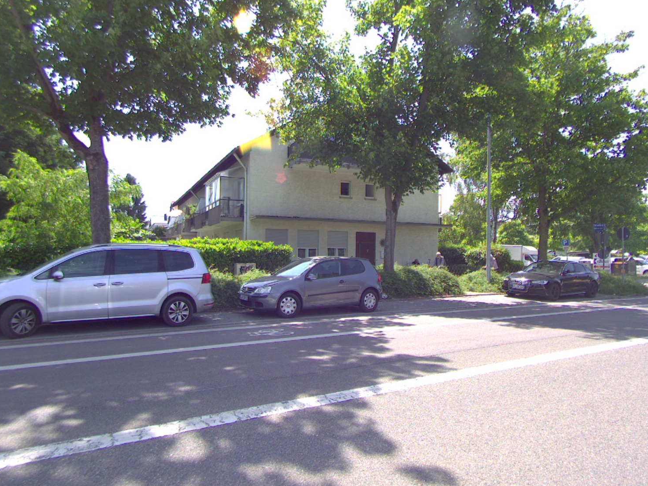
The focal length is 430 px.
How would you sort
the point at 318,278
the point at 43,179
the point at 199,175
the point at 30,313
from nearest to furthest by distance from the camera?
the point at 30,313 < the point at 318,278 < the point at 43,179 < the point at 199,175

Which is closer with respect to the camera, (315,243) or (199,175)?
(315,243)

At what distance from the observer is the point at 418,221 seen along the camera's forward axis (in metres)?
25.3

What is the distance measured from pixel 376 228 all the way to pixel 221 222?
9.44m

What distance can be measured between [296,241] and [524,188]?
488 inches

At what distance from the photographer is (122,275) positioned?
8372 mm

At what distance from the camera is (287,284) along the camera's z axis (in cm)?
1052

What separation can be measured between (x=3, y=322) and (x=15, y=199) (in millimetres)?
8407

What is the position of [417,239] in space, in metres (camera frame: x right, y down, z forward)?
(5.63, -0.16, 26.65)

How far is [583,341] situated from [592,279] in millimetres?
13325

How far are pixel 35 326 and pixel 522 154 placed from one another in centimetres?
2191

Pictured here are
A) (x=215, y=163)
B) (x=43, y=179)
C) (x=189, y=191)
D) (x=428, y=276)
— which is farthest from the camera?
(x=189, y=191)

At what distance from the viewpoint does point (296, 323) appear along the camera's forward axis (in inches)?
366

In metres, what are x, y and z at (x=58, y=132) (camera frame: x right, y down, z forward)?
(-6.96, -2.79, 10.85)

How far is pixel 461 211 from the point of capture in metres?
32.5

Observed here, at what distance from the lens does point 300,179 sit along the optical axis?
23.3 metres

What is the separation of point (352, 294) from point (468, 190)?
21.8m

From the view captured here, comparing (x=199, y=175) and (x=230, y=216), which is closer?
(x=230, y=216)

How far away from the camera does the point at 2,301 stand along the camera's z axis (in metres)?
7.54

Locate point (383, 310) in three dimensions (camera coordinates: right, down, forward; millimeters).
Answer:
(1606, 1762, 11897)

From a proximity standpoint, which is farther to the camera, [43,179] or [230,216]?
[230,216]

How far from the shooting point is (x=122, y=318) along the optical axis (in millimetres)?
9352

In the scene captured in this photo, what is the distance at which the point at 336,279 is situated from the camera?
1147 centimetres
